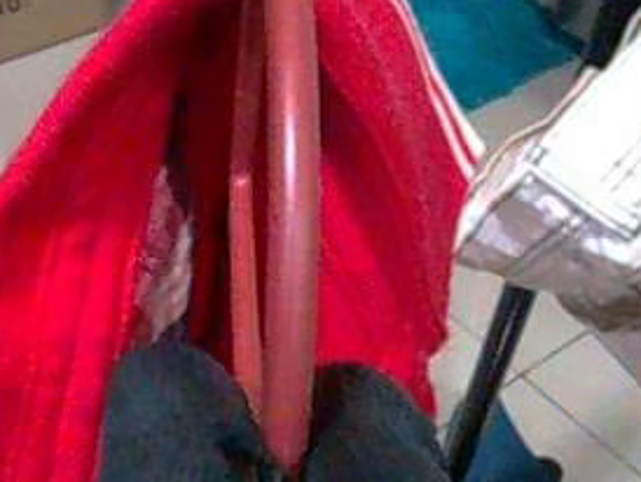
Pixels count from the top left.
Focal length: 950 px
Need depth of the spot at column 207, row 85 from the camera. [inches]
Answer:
4.8 inches
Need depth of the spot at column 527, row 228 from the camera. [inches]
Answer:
16.7 inches
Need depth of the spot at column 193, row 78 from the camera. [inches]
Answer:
4.7 inches
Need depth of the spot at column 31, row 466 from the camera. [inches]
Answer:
5.1 inches
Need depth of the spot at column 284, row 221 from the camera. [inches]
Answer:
3.5 inches
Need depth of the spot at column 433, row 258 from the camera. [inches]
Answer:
5.0 inches
